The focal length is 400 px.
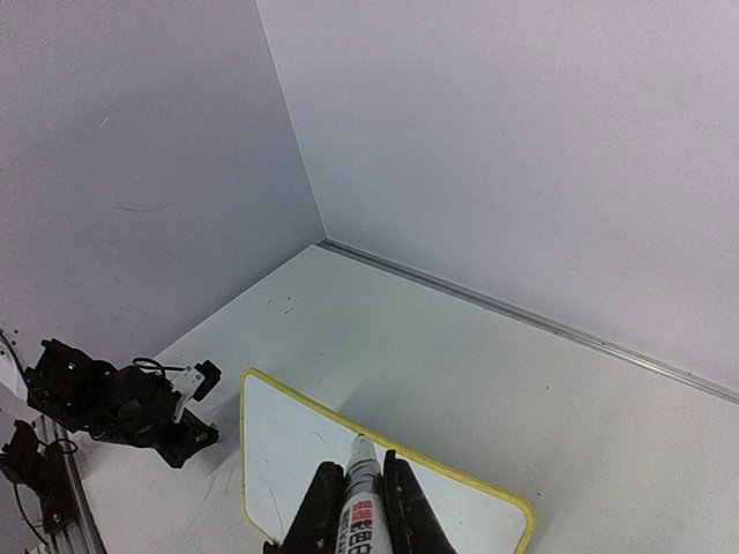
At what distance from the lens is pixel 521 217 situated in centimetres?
55.1

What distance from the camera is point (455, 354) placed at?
585 millimetres

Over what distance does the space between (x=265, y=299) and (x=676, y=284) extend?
0.740 metres

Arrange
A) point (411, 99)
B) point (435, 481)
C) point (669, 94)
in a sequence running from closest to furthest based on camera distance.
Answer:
point (435, 481) < point (669, 94) < point (411, 99)

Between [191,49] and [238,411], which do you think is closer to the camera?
[238,411]

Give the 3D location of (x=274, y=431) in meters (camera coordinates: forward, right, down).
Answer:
(0.356, -0.084, 0.147)

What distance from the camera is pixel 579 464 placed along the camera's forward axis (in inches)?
15.33

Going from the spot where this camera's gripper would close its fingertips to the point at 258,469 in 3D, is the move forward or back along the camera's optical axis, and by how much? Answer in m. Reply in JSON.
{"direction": "forward", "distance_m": 0.286}

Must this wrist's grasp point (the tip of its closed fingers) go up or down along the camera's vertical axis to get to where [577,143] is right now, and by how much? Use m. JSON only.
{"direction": "up", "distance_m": 0.218}

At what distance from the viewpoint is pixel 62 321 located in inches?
24.00

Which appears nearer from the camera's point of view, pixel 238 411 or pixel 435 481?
pixel 435 481

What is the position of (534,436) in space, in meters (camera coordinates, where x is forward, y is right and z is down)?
(0.439, 0.216, 0.199)

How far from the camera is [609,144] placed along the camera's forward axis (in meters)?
0.394

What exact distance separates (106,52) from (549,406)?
90.8cm

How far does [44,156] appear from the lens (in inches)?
20.17

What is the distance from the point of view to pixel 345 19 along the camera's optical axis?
568 millimetres

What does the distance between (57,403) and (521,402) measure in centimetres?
56.2

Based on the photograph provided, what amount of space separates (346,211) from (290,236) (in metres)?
0.156

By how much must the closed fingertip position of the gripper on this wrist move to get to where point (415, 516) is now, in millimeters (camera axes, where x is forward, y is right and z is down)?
(-26, 8, -4)

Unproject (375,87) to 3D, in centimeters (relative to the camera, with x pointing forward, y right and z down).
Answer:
(61.3, 2.4, -31.9)

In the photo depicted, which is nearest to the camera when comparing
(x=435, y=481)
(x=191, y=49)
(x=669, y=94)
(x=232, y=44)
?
(x=435, y=481)

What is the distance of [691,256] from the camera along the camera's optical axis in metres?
0.374

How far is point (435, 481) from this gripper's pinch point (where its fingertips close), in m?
0.184

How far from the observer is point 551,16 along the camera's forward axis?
0.355m

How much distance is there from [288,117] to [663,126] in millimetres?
737

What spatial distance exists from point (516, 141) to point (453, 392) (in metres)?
0.357

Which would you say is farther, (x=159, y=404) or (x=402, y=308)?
(x=402, y=308)
